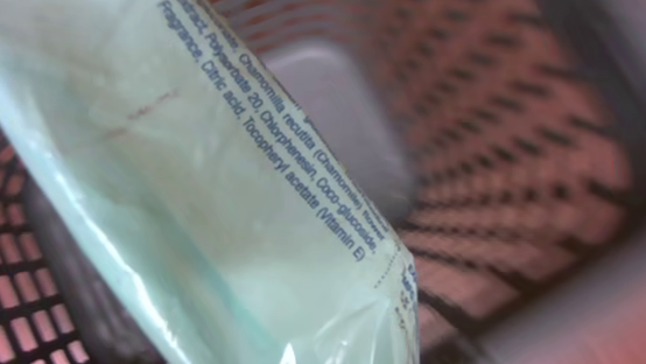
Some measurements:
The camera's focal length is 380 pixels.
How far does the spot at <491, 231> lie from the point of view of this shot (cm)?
25.8
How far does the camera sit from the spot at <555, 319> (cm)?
14.6
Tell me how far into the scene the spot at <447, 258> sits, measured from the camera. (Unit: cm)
25.5
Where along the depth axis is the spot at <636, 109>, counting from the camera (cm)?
18.5
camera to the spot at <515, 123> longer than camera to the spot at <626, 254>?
Yes.
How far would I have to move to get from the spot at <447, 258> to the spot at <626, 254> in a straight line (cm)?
10.5
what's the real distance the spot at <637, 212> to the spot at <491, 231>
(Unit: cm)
8.9
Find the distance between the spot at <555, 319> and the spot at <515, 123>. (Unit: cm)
15.1
